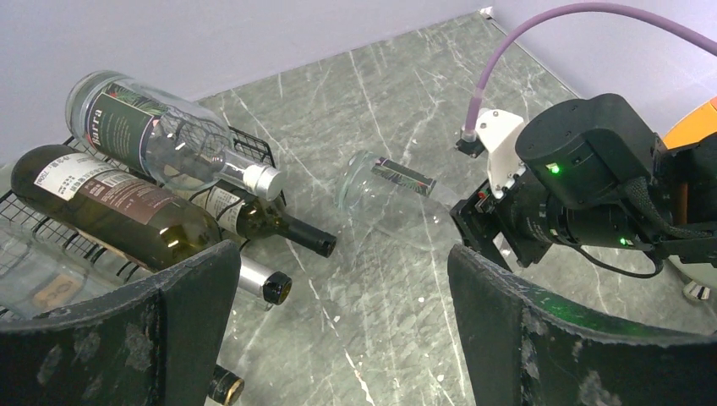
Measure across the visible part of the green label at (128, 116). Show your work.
True size ≈ 7.0 cm
Endpoints: (111, 156), (138, 94)
Size in the image = √((138 − 111)² + (156 − 94)²) = 68 px
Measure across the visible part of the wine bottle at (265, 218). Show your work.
True size ≈ 19.0 cm
Endpoints: (174, 191), (336, 240)
Size in the image = √((336 − 174)² + (240 − 191)²) = 169 px
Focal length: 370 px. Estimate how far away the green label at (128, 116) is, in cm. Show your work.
Distance from the camera = focal length × true size / size in the image = 370 × 7.0 / 68 = 38.1 cm
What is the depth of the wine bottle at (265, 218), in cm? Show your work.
Distance from the camera = focal length × true size / size in the image = 370 × 19.0 / 169 = 41.6 cm
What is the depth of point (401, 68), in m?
0.703
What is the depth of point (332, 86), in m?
0.668
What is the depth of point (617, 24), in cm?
62.8
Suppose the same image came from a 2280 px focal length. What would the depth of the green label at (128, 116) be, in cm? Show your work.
Distance from the camera = focal length × true size / size in the image = 2280 × 7.0 / 68 = 234.7 cm
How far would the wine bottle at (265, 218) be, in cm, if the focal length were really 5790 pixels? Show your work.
Distance from the camera = focal length × true size / size in the image = 5790 × 19.0 / 169 = 650.9 cm
